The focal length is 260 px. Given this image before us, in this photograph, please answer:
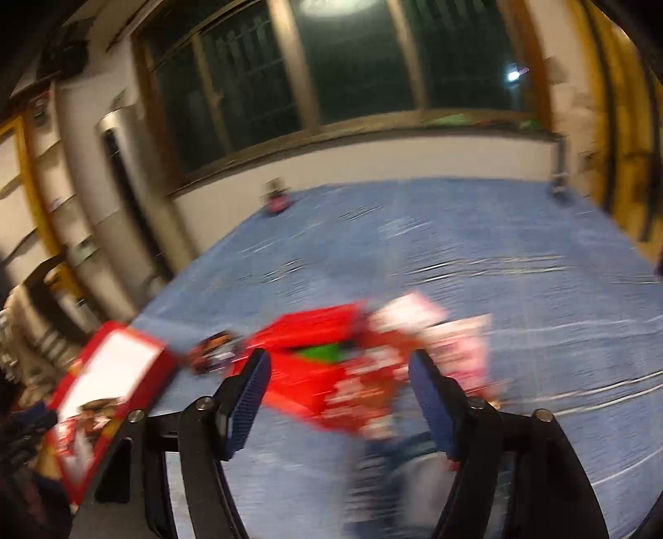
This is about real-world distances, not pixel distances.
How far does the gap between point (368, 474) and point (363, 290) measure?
0.620ft

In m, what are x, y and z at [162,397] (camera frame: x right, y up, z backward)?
(-0.208, -0.133, -0.228)

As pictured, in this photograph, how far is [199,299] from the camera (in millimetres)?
380

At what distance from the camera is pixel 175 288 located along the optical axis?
42.9 centimetres

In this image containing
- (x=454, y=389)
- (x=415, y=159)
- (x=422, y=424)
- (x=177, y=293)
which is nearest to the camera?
(x=454, y=389)

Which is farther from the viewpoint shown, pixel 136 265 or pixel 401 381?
pixel 136 265

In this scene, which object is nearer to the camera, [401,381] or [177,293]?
[401,381]

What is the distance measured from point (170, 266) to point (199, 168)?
78.8 cm

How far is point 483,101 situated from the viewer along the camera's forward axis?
0.87m

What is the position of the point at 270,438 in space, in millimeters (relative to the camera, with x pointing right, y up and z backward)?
(-56, -128, -181)

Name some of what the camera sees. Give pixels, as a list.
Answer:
- tray (112, 373)

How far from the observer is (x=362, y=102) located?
1.10 metres

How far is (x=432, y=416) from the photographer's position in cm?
7.8

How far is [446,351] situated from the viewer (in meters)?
0.19

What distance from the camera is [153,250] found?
1.54 metres

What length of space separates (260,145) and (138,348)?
5.114 feet

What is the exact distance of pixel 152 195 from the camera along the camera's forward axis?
4.678 feet
